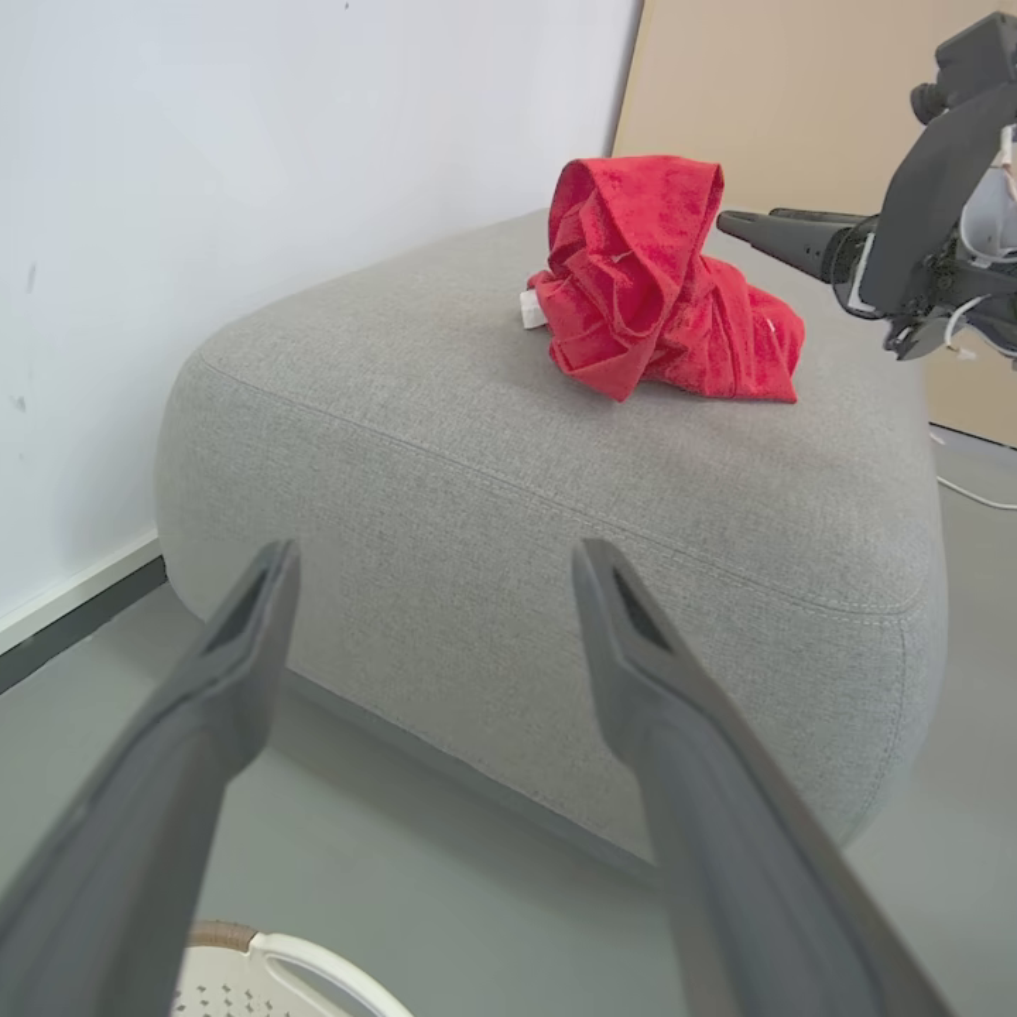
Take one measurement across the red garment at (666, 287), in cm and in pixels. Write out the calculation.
True span ≈ 13.0 cm
Edges: (666, 382), (667, 156)
Span in pixels = √((667 - 666)² + (382 - 156)²) = 226 px
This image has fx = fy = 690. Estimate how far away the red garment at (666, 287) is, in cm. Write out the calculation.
Distance = focal length · true span / span in pixels = 690 · 13.0 / 226 = 39.7 cm
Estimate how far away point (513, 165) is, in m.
1.053
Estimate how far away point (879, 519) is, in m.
0.389
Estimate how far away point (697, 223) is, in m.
0.393
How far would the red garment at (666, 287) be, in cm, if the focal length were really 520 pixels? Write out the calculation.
Distance = focal length · true span / span in pixels = 520 · 13.0 / 226 = 29.9 cm
